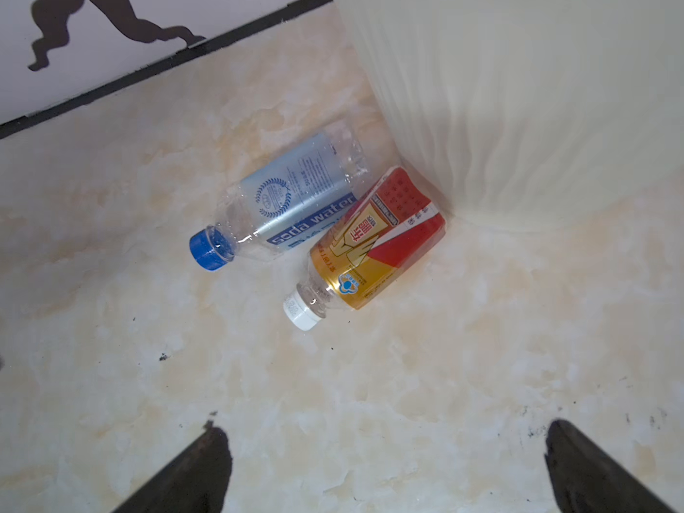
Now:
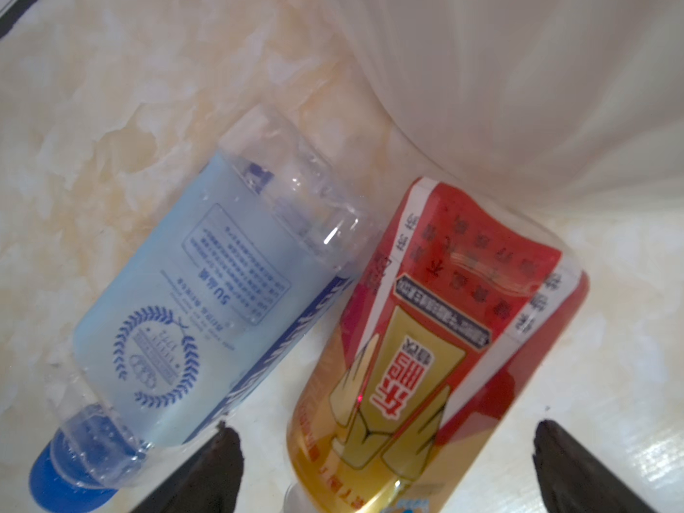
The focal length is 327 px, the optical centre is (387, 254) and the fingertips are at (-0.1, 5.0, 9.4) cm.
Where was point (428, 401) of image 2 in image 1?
[369, 238]
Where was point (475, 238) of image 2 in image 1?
[404, 187]
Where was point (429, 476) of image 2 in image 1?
[361, 270]
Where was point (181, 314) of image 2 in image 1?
[289, 184]
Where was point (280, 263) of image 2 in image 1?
[333, 177]
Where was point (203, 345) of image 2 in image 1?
[293, 198]
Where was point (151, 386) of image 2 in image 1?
[267, 208]
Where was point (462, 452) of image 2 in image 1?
[376, 269]
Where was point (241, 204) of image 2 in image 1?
[326, 153]
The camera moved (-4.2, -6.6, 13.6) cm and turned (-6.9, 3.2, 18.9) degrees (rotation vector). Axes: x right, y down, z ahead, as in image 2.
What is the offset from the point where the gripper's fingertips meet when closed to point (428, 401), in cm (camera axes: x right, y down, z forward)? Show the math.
Match in image 1: (369, 238)
Lens distortion: small
Corrected for the turn = (369, 238) rotated by (6.9, -3.2, -18.9) degrees = (340, 209)
Shift in y = 209 - 401 = -192 px
Pixels from centre = 209 - 254 = -45 px
Depth = (focal length × move down - pixels from centre × move ahead) / shift = (327 × (-6.6) - (-45) × 13.6) / (-192) = (-2158.2 - (-612)) / (-192) = -1546.2 / (-192) = 8.1 cm
Right of the camera ≈ 1.0 cm
Down from the camera ≈ 3.4 cm
From the fingertips = (right, down, depth) - fingertips = (1.0, 3.4, 8.1) - (-0.1, 5.0, 9.4) = (1.1, -1.6, -1.3) cm
Between the fingers? no
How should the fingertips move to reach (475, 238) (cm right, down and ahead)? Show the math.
Match in image 1: (404, 187)
Lens distortion: small
Corrected for the turn = (404, 187) rotated by (6.9, -3.2, -18.9) degrees = (356, 146)
Shift in x = 356 - 475 = -119 px
Pixels from centre = 356 - 387 = -31 px
Depth = (focal length × move right - pixels from centre × move ahead) / shift = (327 × (-4.2) - (-31) × 13.6) / (-119) = (-1373.4 - (-421.6)) / (-119) = -951.8 / (-119) = 8.0 cm
Right of the camera = (x - centre x) × depth / focal length = (475 - 387) × 8.0 / 327 = 2.2 cm
Down from the camera = (y - centre y) × depth / focal length = (238 - 254) × 8.0 / 327 = -0.4 cm
From the fingertips = (right, down, depth) - fingertips = (2.2, -0.4, 8.0) - (-0.1, 5.0, 9.4) = (2.3, -5.4, -1.4) cm
Between the fingers? no
